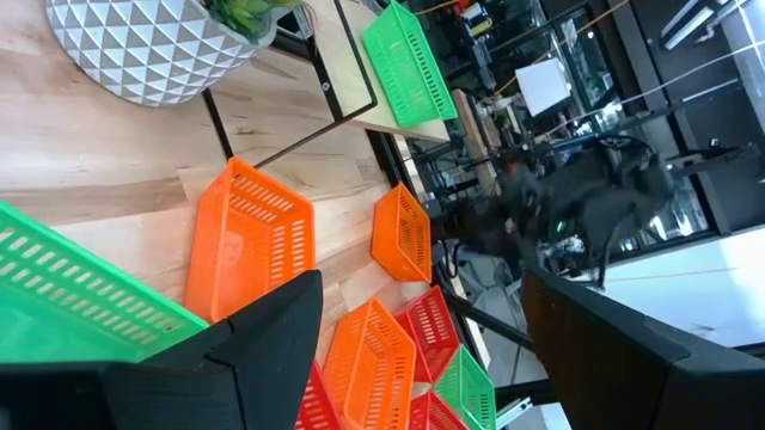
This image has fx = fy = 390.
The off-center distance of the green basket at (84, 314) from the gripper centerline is 210 millimetres left.
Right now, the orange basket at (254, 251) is 338 millimetres from the gripper tips.
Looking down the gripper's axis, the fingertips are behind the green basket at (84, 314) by 118 millimetres.
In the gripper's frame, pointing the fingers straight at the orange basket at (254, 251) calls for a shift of 152 millimetres left and 118 millimetres down.
